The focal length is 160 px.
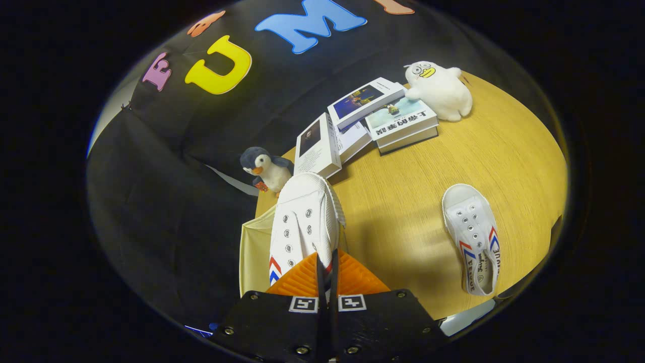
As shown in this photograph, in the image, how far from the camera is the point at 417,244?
0.266 m

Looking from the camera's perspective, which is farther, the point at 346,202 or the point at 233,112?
the point at 233,112

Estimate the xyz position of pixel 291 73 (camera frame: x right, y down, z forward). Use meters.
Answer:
(-0.144, -0.530, 0.501)

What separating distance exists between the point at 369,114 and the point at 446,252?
1.394 feet

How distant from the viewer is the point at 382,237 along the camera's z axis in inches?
12.72

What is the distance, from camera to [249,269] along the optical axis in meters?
0.310

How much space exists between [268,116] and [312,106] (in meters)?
0.210

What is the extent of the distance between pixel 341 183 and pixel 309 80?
51.0 cm

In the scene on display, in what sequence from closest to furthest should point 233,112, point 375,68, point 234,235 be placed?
point 375,68 < point 233,112 < point 234,235

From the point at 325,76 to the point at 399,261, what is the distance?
2.444 feet

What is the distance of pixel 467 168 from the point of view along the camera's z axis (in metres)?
0.249

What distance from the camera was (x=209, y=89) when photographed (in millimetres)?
475

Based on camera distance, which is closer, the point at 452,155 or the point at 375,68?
the point at 452,155

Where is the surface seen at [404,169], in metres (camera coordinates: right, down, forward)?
(0.181, -0.049, 0.353)

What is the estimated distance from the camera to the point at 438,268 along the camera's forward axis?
21.4 centimetres

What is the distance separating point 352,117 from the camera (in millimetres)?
416

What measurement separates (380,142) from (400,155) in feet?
0.211

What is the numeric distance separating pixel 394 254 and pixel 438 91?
0.424 metres

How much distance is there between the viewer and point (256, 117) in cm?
67.3

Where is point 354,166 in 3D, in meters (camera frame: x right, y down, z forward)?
(0.077, -0.069, 0.459)

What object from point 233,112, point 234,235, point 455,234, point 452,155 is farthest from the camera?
point 234,235

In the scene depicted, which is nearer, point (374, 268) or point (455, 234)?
point (455, 234)

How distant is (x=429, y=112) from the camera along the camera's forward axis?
286 mm
